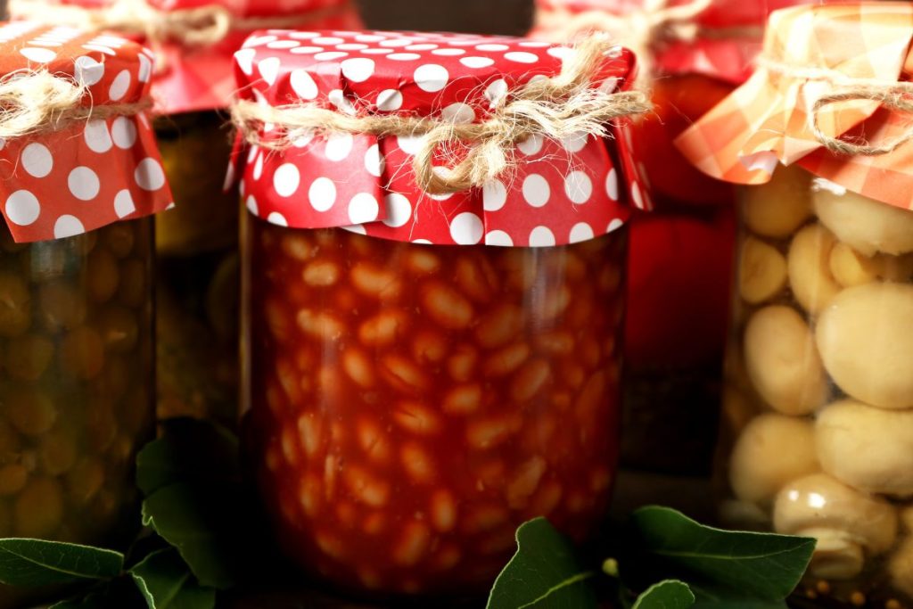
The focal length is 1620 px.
I'm checking: the white mushroom seen at column 835, row 523 further than 17 cm from the camera? Return a boolean.
Answer: True
Can you tell how far the glass jar seen at column 680, row 278 is from the camera, in cm? Number only.
Answer: 42.5
Tell me the distance between pixel column 902, row 272 and the red polka dot fabric cover seen at column 385, row 165. Use cm. Number only.
Answer: 11.3
What is the Euclidean distance between pixel column 144, row 1 and the jar of pickled vegetable seen at column 426, row 310, in cm? Number only.
Answer: 11.7
Which of the red polka dot fabric cover seen at column 385, row 165 or pixel column 144, row 1 is the shorter distance from the camera?
Answer: red polka dot fabric cover seen at column 385, row 165
